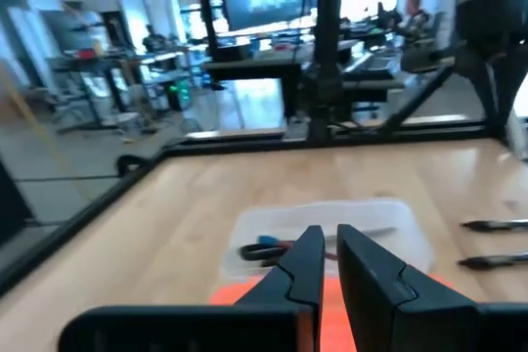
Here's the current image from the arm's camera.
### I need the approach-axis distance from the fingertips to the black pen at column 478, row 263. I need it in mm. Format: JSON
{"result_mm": 194}

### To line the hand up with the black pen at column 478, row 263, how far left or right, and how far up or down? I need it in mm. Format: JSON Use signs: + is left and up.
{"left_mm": -185, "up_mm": -147}

